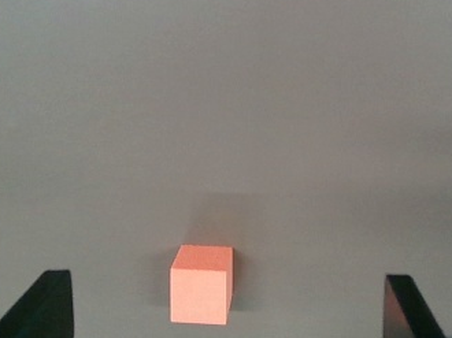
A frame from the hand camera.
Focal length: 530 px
In this image, the depth of the orange block is roughly 55.9 cm.
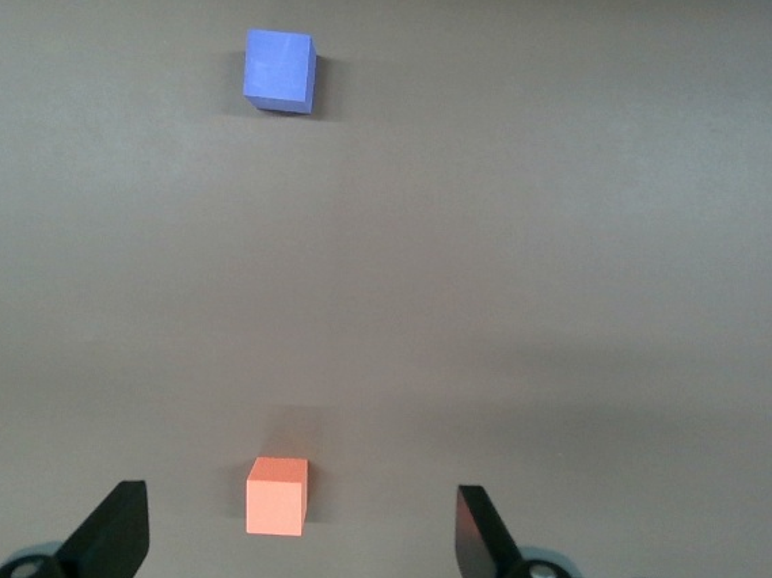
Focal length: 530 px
In this image, the depth of the orange block at (278, 478) is roughly 57.2 cm.
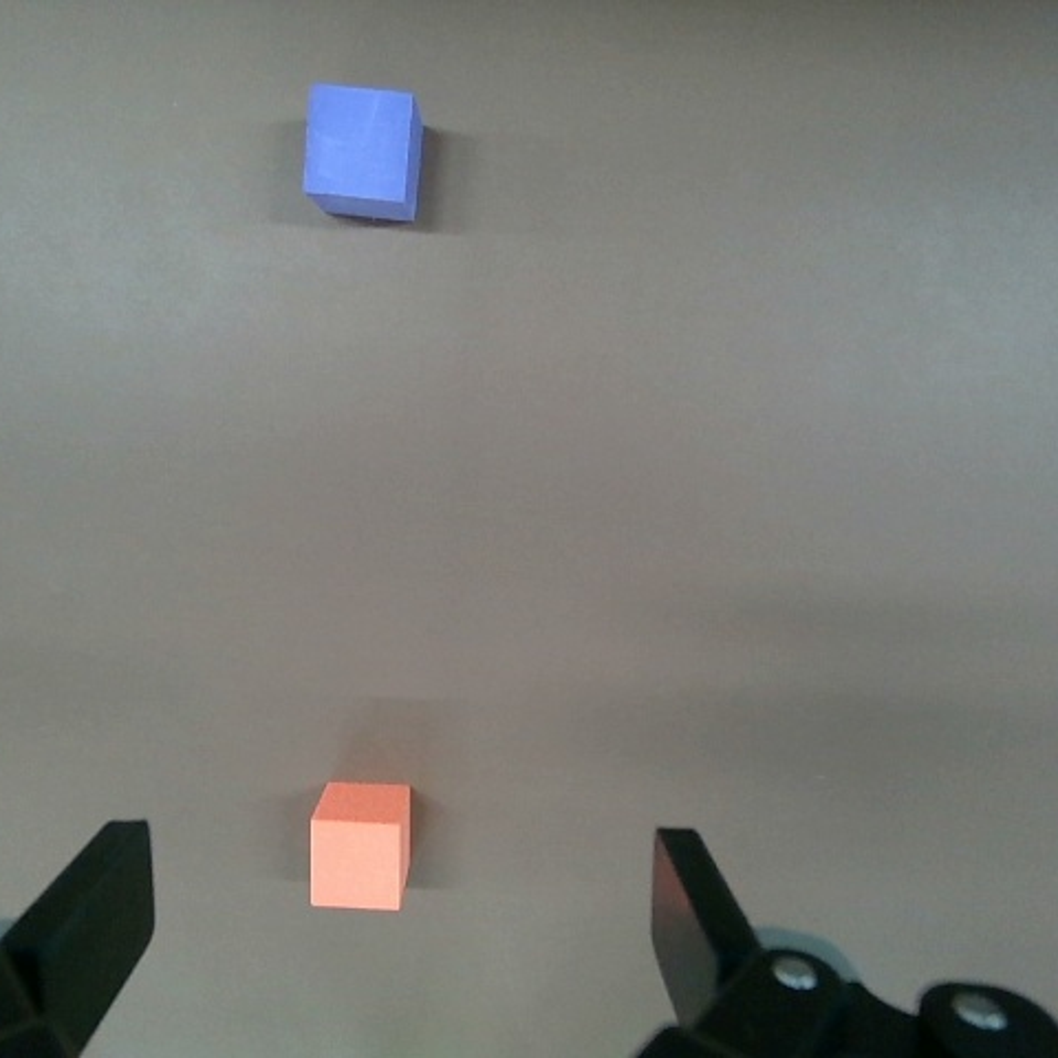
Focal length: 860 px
In this image, the depth of the blue block at (364, 131) is roughly 48.5 cm.
